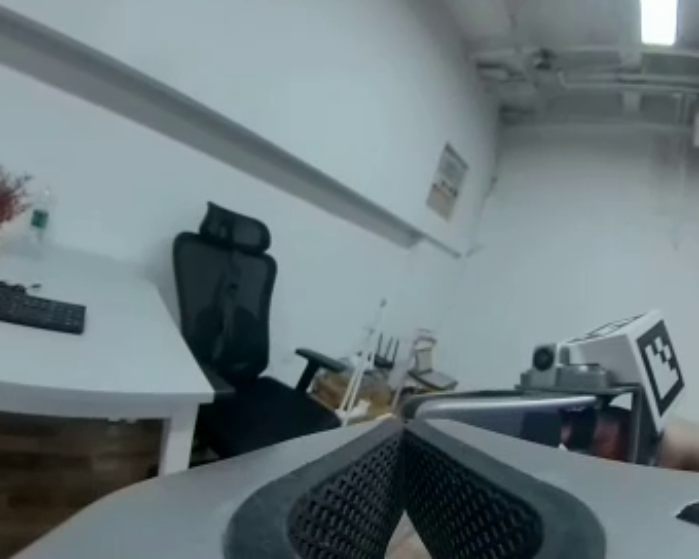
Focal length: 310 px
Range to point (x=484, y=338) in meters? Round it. 2.6
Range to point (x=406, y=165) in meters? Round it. 2.0
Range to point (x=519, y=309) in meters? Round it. 2.5
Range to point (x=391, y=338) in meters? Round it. 2.6
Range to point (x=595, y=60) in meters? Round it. 1.7
